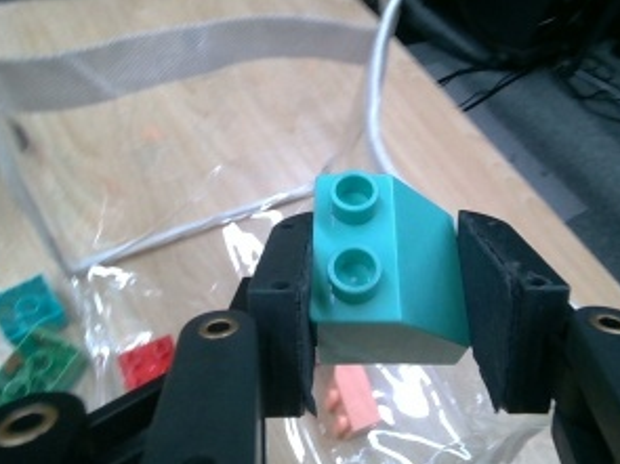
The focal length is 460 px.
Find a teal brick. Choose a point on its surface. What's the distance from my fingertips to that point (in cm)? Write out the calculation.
Where the fingertips would meet: at (386, 243), depth ≈ 11.2 cm
Teal brick: at (385, 280), depth ≈ 8.4 cm
Forward = object depth − fingertip depth = 8.4 − 11.2 = -2.8 cm
Right of the fingertips ≈ -0.2 cm
Down from the fingertips ≈ 0.5 cm
Straight-line distance = √(forward² + right² + down²) = √((-2.8)² + (-0.2)² + 0.5²) = 2.9 cm
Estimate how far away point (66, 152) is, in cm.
36.0
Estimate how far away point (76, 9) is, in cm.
45.3
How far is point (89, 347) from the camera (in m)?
0.283
